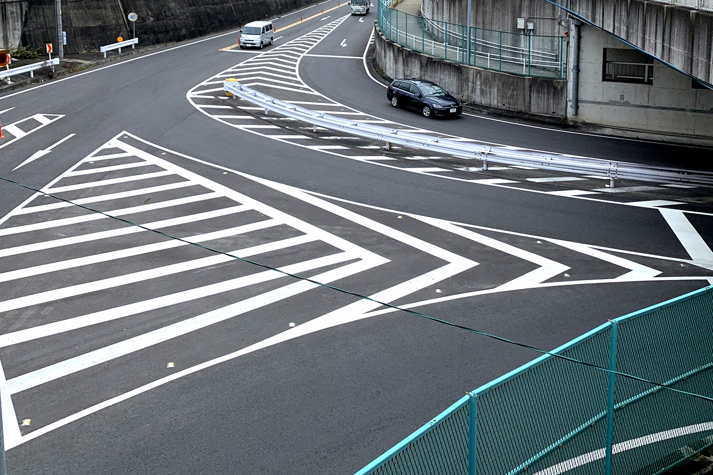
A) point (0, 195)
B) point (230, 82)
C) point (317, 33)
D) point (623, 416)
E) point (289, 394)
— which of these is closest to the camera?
point (623, 416)

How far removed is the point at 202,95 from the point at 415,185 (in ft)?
51.2

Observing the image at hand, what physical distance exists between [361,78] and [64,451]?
31.9 m

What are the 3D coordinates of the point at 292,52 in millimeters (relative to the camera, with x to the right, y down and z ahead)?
(-4015, -11626, 46781)

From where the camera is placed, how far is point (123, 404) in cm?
1066

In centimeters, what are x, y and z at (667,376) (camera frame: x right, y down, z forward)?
(389, 174, 930)

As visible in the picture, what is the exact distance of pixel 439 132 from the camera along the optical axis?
28547 mm

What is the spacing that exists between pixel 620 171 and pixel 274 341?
43.1ft

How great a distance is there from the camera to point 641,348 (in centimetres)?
893

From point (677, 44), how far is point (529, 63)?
14.5 meters

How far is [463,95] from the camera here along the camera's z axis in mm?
33188

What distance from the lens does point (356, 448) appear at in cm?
956

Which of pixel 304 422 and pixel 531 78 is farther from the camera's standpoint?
pixel 531 78

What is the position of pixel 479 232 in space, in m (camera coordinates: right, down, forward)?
(2.98, -0.11, 18.02)

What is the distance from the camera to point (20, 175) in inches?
878

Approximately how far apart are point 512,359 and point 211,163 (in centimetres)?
1458

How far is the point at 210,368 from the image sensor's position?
1169 cm

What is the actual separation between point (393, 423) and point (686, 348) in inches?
154

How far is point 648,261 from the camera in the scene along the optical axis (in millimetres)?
16203

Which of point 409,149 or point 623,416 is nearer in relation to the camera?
point 623,416

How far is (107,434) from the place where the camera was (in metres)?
9.90

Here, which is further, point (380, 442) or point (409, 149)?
point (409, 149)

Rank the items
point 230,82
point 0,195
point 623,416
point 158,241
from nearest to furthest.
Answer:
point 623,416 → point 158,241 → point 0,195 → point 230,82
